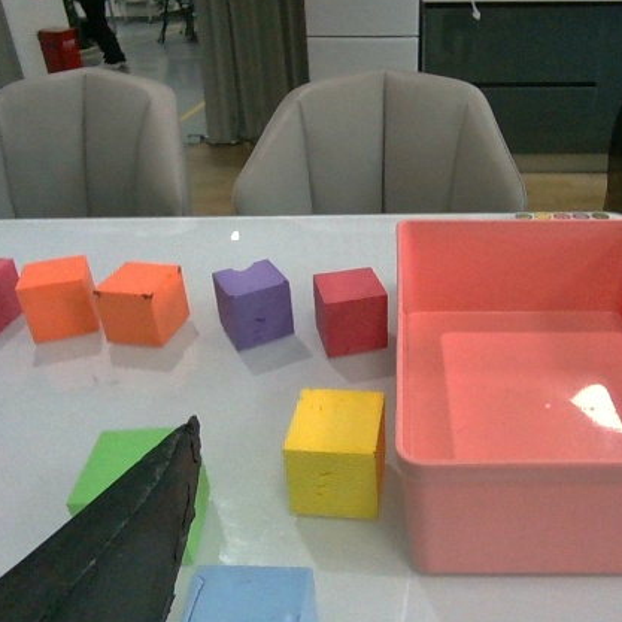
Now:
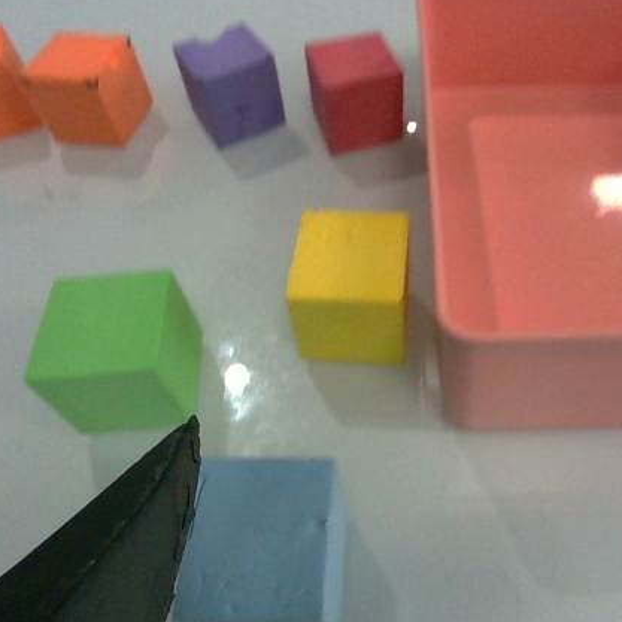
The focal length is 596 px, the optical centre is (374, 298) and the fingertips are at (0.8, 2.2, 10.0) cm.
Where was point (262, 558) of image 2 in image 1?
out of view
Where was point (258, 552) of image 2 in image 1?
out of view
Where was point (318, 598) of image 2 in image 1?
out of view
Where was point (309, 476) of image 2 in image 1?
[289, 580]
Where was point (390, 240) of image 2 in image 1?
[368, 411]
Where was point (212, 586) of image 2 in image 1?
out of view
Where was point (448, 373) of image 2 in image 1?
[409, 512]
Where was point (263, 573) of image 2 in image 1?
out of view
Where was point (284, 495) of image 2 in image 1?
[267, 595]
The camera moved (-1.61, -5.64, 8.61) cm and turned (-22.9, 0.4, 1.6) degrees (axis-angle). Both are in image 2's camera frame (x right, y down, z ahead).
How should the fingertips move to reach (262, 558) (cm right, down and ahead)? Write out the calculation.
In image 1: out of view, so can't triangulate
Depth by eye ≈ 22.4 cm
Right of the camera = (x - centre x) × depth / focal length = (262 - 374) × 22.4 / 596 = -4.2 cm
Down from the camera = (y - centre y) × depth / focal length = (558 - 298) × 22.4 / 596 = 9.8 cm
From the fingertips = (right, down, depth) - fingertips = (-4.2, 9.8, 22.4) - (0.8, 2.2, 10.0) = (-5.0, 7.6, 12.4) cm
Is that point where the fingertips would close? no
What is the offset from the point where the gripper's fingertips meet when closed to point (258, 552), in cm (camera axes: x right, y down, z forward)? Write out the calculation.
In image 1: out of view, so can't triangulate
Depth by eye ≈ 22.5 cm
Right of the camera = (x - centre x) × depth / focal length = (258 - 374) × 22.5 / 596 = -4.4 cm
Down from the camera = (y - centre y) × depth / focal length = (552 - 298) × 22.5 / 596 = 9.6 cm
From the fingertips = (right, down, depth) - fingertips = (-4.4, 9.6, 22.5) - (0.8, 2.2, 10.0) = (-5.2, 7.4, 12.5) cm
Is that point where the fingertips would close? no
